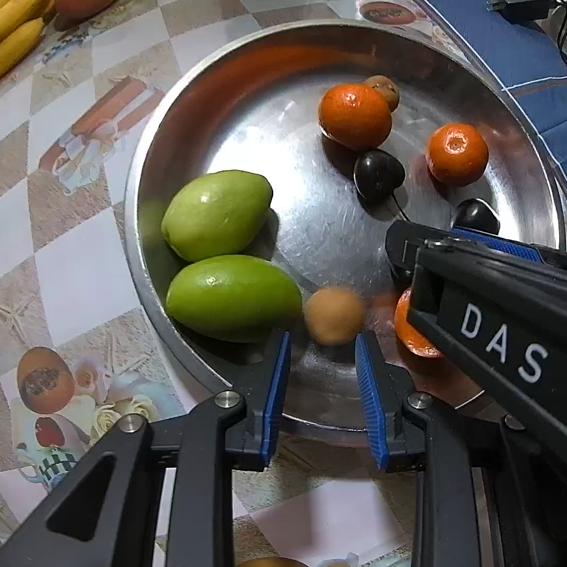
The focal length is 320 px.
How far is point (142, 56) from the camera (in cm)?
18.1
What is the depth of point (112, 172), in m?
0.160
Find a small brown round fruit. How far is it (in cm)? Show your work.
Pixel: (335, 311)
Edges: (334, 287), (334, 345)
Apparent size = 345 - 287 = 58 px
Real size ≈ 2.7 cm
Depth = focal length × real size / apparent size = 320 × 2.7 / 58 = 14.9 cm
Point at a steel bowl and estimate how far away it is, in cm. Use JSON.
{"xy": [241, 109], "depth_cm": 17.1}
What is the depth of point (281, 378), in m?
0.090
